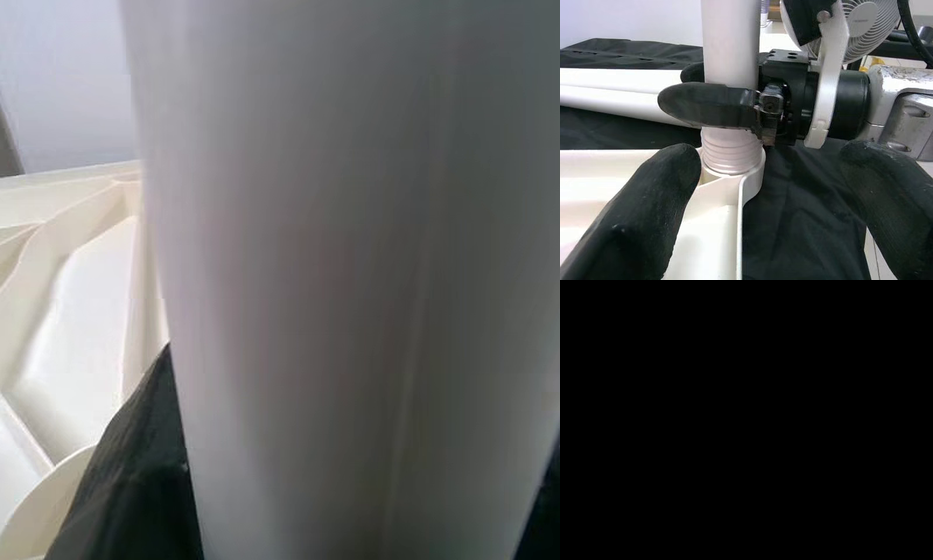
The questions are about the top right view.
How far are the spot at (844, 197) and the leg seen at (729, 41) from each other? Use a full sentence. The segment joining the spot at (844, 197) and the leg seen at (729, 41) has a length of 0.157 metres.
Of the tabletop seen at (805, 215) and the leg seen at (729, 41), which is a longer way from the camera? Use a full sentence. When the tabletop seen at (805, 215) and the leg seen at (729, 41) are compared by camera distance, the farther is the tabletop.
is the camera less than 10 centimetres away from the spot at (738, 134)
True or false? false
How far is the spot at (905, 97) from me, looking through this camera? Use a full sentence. Relative to the camera, the spot at (905, 97) sits at a depth of 0.132 metres.
